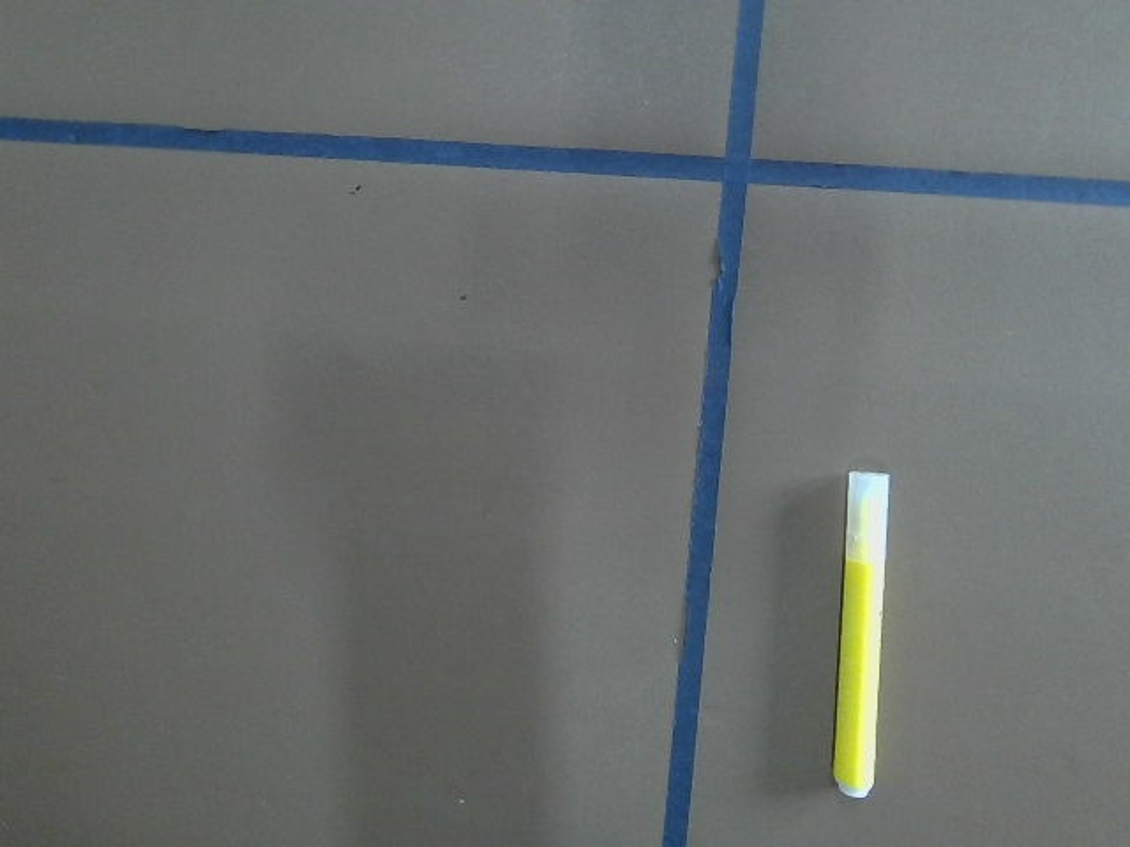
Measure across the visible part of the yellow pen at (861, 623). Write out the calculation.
Actual size ~ 13.2 cm
Edge pixels: (852, 796), (869, 474)
Size in the image = sqrt((869 - 852)**2 + (796 - 474)**2) = 322 px
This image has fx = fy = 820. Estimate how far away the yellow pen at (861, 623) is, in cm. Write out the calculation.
Depth = focal length * actual size / size in the image = 820 * 13.2 / 322 = 33.6 cm
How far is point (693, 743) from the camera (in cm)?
34.7
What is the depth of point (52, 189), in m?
0.358
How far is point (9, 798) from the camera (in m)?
0.369
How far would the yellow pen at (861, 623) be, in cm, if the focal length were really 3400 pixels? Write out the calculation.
Depth = focal length * actual size / size in the image = 3400 * 13.2 / 322 = 139.4 cm
